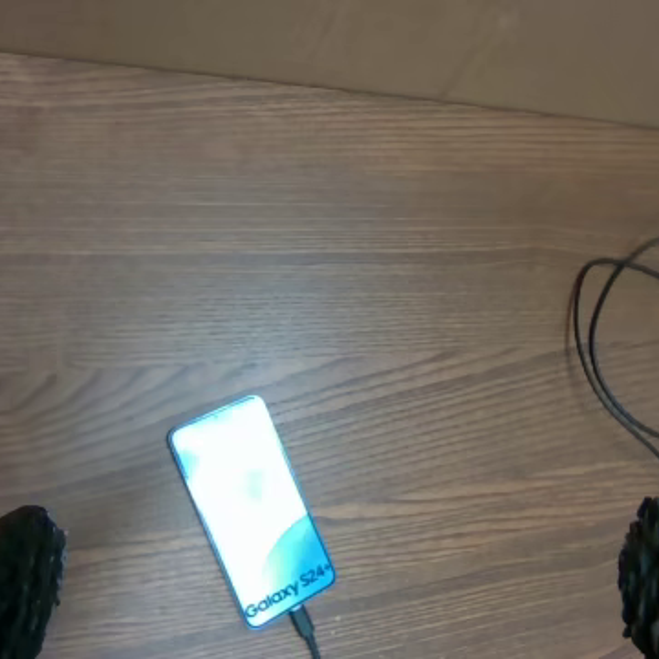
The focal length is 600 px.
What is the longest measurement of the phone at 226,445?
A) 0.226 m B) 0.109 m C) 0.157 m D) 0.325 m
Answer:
C)
